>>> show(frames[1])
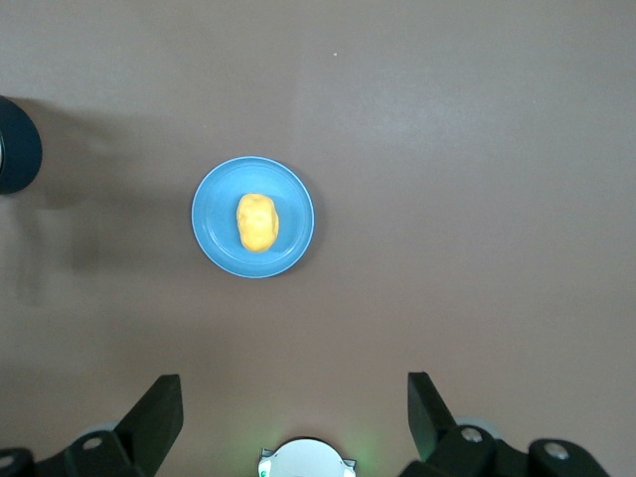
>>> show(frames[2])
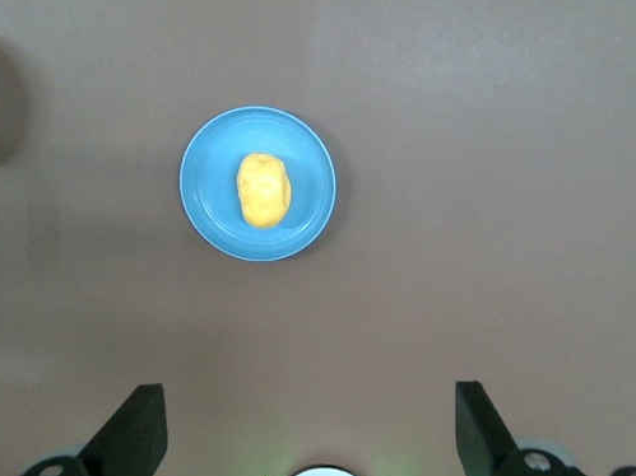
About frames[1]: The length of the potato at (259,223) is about 9.2 centimeters.
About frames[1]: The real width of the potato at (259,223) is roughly 6.3 centimeters.
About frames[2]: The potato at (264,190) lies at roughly 59.0 centimeters from the camera.
